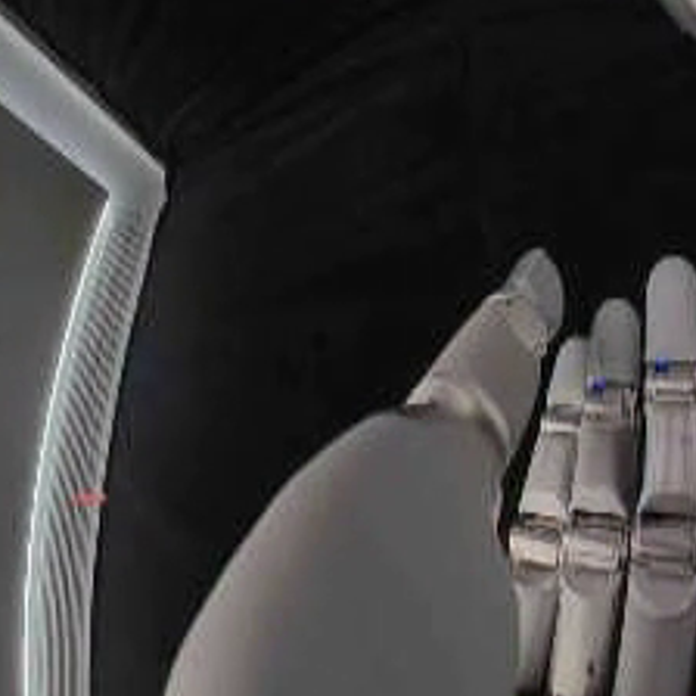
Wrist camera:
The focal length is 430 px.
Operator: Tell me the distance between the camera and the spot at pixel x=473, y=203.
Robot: 32.5in
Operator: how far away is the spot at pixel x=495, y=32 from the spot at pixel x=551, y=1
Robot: 7.0in
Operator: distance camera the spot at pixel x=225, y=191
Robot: 57.0in
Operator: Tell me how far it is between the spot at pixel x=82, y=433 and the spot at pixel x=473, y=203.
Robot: 47.7in
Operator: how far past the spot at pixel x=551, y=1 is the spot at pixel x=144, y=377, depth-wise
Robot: 12.5in
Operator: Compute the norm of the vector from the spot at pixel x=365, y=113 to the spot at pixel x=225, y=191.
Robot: 21.3in
